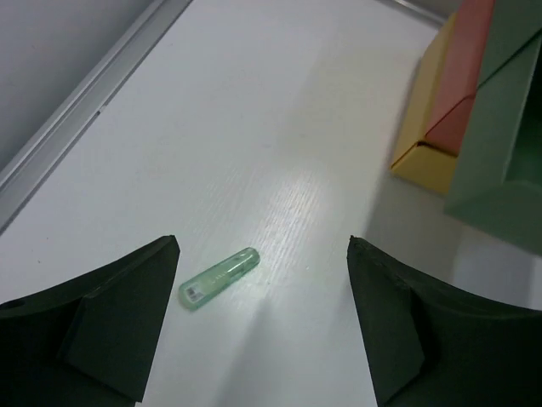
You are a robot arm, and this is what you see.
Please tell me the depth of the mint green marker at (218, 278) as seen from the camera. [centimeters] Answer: 32.3
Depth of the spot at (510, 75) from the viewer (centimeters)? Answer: 21.6
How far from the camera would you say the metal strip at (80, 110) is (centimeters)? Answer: 38.3
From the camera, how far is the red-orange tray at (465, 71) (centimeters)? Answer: 28.3
